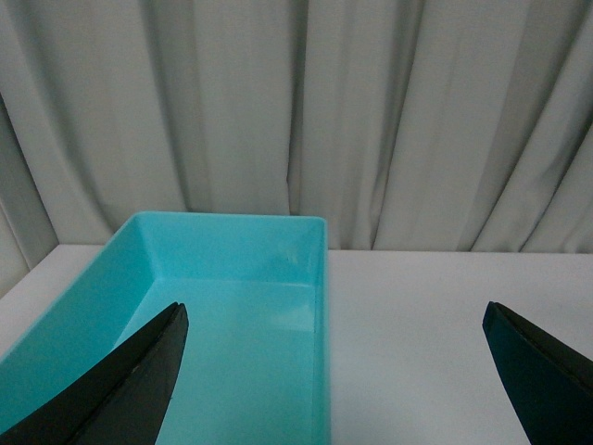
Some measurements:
How far does the TCP still need to travel forward to reach the level of the empty teal bin at (x=223, y=218)? -> 0.322 m
Right or left: which way to slide the gripper toward the empty teal bin at (x=223, y=218)? -> left
